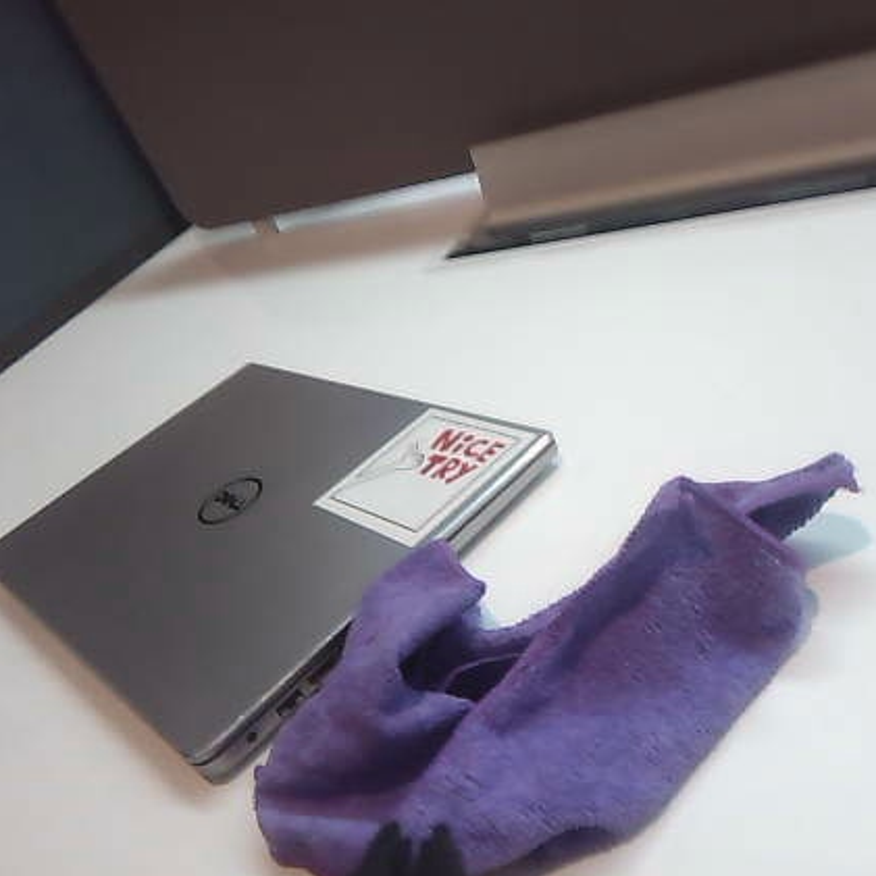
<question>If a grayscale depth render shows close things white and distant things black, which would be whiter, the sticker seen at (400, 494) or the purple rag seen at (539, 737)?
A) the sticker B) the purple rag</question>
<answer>B)</answer>
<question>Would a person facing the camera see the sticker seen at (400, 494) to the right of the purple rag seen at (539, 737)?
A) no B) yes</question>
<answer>B)</answer>
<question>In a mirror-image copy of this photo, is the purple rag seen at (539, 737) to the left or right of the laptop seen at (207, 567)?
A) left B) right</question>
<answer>A)</answer>
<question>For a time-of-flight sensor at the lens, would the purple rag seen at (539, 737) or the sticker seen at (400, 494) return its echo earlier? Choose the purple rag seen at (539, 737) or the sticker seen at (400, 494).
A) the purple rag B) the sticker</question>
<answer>A)</answer>
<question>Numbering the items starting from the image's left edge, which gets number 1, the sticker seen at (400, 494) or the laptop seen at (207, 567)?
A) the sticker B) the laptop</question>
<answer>B)</answer>
